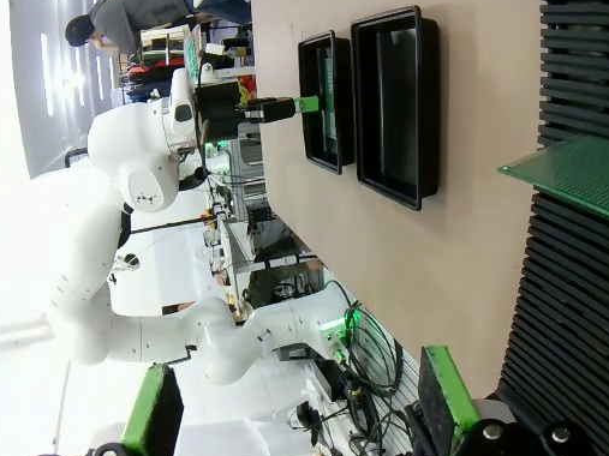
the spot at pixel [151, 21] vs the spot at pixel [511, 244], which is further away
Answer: the spot at pixel [151, 21]
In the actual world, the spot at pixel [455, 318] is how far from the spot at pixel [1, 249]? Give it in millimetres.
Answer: 4388 mm
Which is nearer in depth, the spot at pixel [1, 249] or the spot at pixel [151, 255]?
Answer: the spot at pixel [151, 255]
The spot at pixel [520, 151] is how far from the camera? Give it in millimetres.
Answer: 294 mm
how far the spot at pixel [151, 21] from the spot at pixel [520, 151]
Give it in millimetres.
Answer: 2586 mm
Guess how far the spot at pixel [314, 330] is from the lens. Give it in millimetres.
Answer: 1060 mm
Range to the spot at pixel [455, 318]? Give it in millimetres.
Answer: 414 mm
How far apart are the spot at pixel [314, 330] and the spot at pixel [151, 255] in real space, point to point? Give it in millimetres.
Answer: 2013 mm
